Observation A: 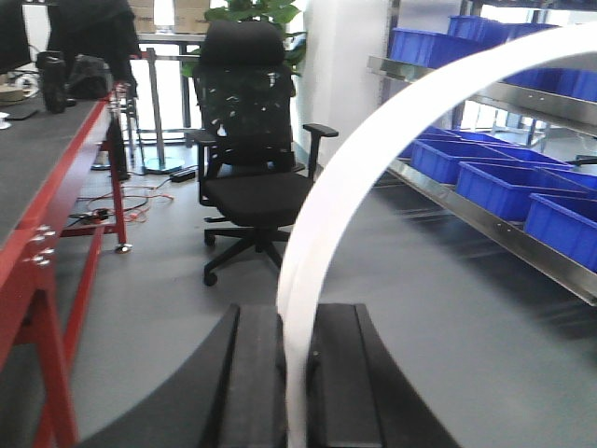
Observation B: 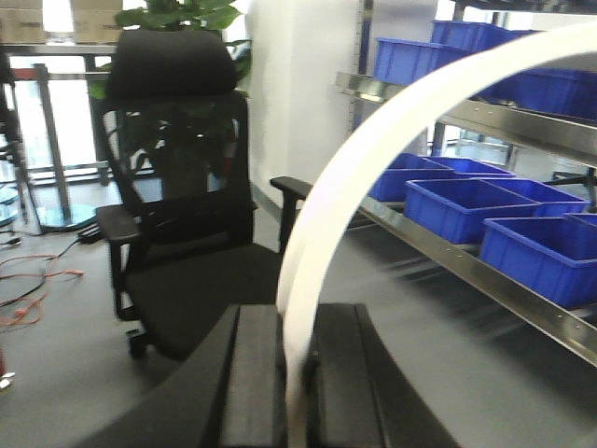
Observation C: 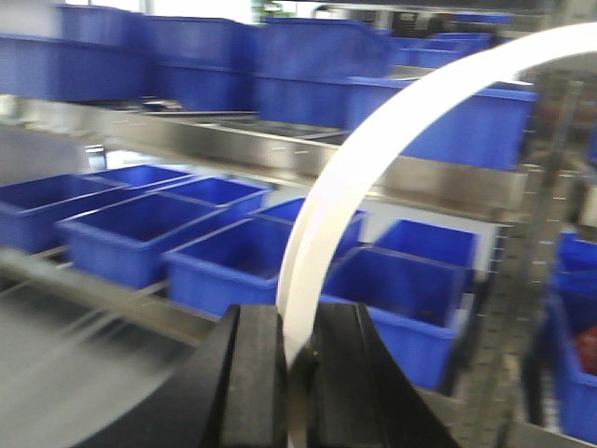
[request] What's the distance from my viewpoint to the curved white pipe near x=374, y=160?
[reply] 0.10 m
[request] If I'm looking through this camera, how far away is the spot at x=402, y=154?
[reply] 0.98 m
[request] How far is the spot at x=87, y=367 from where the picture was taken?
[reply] 1.61 m
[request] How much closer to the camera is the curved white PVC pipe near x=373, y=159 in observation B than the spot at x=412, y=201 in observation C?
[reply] 0.84 m
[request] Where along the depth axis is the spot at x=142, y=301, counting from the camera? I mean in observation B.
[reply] 1.25 m
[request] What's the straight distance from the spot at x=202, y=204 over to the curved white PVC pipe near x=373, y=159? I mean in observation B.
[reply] 1.43 m
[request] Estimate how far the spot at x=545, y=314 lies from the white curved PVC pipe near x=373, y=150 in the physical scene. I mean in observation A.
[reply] 2.16 m
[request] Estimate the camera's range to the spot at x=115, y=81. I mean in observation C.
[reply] 1.56 m
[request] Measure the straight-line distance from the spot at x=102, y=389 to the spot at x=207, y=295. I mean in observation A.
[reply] 0.57 m
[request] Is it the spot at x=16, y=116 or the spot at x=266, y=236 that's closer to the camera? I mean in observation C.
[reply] The spot at x=16, y=116
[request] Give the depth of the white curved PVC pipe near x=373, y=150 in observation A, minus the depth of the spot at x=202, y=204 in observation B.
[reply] -1.40 m
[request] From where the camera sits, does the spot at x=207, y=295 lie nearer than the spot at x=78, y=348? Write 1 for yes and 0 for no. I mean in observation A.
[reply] 0
